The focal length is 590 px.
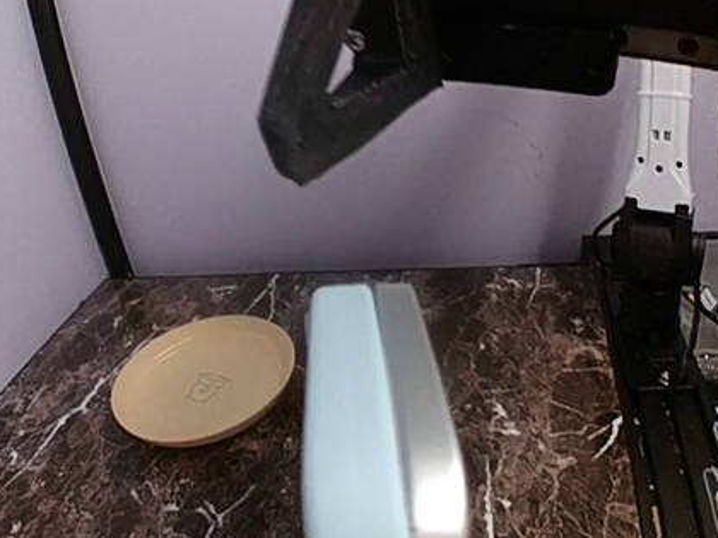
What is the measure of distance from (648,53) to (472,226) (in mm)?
648

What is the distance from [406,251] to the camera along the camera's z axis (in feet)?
2.693

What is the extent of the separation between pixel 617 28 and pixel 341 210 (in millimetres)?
687

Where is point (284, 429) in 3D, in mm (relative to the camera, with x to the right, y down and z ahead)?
(-69, 147, 524)

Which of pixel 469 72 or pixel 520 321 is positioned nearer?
pixel 469 72

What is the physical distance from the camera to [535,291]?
0.654 m

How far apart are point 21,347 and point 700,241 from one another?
81.8 centimetres

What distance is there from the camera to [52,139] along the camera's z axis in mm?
791

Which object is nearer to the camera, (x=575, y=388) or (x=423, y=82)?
(x=423, y=82)

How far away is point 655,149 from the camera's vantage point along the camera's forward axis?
445 millimetres

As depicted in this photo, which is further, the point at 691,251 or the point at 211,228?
the point at 211,228

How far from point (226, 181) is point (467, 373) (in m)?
0.464

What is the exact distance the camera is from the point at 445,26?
14.8 centimetres

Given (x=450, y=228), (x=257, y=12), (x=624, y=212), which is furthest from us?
(x=450, y=228)

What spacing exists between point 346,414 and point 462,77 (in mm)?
115

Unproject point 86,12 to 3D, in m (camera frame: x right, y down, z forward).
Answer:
(-0.400, -0.374, 0.740)

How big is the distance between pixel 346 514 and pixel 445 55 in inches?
5.11

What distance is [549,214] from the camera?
74.3 cm

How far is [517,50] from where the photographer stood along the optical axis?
0.144 meters

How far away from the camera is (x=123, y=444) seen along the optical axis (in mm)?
535

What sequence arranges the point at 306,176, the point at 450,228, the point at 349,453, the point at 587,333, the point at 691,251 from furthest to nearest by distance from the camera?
the point at 450,228 > the point at 587,333 > the point at 691,251 > the point at 306,176 > the point at 349,453

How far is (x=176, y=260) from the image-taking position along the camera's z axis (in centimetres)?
92.3

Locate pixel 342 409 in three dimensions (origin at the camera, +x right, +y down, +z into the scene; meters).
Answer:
(-0.002, 0.018, 0.074)
